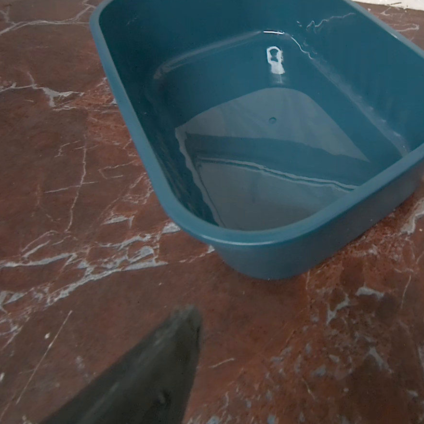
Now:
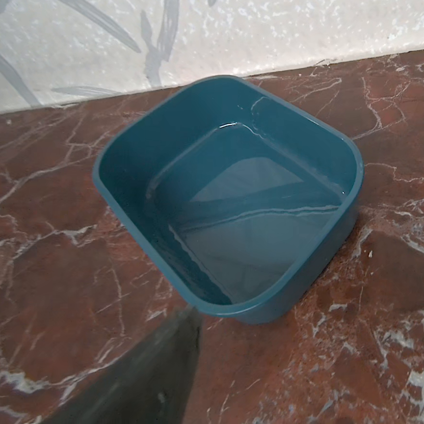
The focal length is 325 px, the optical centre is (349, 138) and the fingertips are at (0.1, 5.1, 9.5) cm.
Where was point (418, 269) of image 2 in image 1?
out of view
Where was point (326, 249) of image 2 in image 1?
[371, 209]
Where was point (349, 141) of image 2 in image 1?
out of view
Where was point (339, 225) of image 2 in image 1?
[396, 184]
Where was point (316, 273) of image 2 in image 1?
[349, 237]
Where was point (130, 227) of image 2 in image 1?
[123, 105]
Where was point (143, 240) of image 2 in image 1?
[134, 123]
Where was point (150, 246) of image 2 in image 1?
[141, 132]
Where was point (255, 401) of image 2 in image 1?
[219, 389]
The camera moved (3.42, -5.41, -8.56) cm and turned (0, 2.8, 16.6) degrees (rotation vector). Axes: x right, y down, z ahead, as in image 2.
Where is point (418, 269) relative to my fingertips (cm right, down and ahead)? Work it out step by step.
In image 1: out of view, so can't triangulate
Estimated depth ≈ 27.5 cm
Right of the camera ≈ 5.8 cm
Down from the camera ≈ 10.3 cm
Offset = (right, down, depth) - fingertips = (5.8, 10.3, 27.5) - (0.1, 5.1, 9.5) = (5.7, 5.2, 18.0) cm
Would the fingertips close on that exact spot? no
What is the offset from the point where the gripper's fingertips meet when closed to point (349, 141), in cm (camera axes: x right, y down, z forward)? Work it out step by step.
In image 1: out of view, so can't triangulate
Estimated depth ≈ 28.7 cm
Right of the camera = (x - centre x) × depth / focal length = (349 - 349) × 28.7 / 325 = 0.0 cm
Down from the camera = (y - centre y) × depth / focal length = (141 - 138) × 28.7 / 325 = 0.3 cm
Offset = (right, down, depth) - fingertips = (0.0, 0.3, 28.7) - (0.1, 5.1, 9.5) = (-0.1, -4.8, 19.2) cm
Would the fingertips close on that exact spot? no
